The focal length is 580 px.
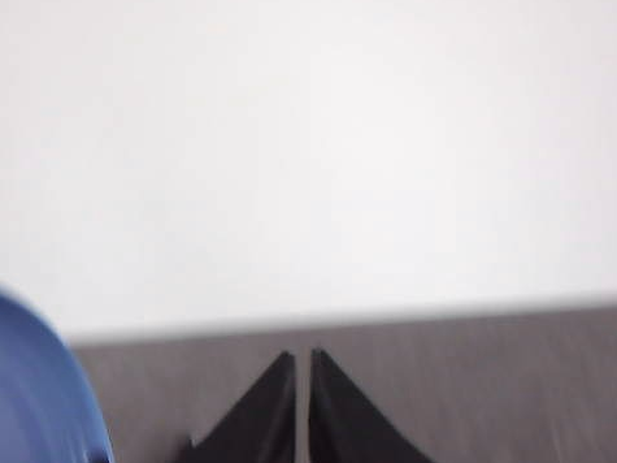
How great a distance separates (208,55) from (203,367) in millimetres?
358

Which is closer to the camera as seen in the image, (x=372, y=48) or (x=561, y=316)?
(x=372, y=48)

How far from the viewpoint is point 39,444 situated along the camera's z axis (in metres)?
0.36

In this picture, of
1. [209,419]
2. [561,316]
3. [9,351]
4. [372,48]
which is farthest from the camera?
[561,316]

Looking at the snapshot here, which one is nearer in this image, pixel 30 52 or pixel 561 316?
pixel 30 52

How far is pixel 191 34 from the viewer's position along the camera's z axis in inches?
24.61

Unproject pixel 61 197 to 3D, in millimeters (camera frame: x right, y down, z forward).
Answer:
(-293, -41, 693)

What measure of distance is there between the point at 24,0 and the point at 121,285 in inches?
13.33

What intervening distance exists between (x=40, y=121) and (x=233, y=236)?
0.25m

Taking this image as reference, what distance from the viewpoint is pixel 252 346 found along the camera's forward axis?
29.48 inches

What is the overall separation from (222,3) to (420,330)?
0.45m

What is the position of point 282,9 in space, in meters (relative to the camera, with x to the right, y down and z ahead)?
(-0.027, -0.232, 0.613)

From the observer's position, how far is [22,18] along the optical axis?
2.046 ft

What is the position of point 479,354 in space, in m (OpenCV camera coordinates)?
(0.185, 0.133, 0.638)

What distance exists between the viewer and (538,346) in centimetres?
64.8

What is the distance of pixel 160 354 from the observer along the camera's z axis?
0.75 meters

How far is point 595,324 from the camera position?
70.4 cm

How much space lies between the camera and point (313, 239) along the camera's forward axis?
718mm

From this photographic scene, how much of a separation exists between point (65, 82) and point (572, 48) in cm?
54.5

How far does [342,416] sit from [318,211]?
61.8 centimetres

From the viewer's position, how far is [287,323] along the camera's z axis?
745mm

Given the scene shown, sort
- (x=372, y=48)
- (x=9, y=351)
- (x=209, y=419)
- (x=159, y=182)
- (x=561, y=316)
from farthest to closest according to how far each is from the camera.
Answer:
(x=561, y=316)
(x=159, y=182)
(x=372, y=48)
(x=209, y=419)
(x=9, y=351)

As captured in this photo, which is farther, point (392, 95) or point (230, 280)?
point (230, 280)
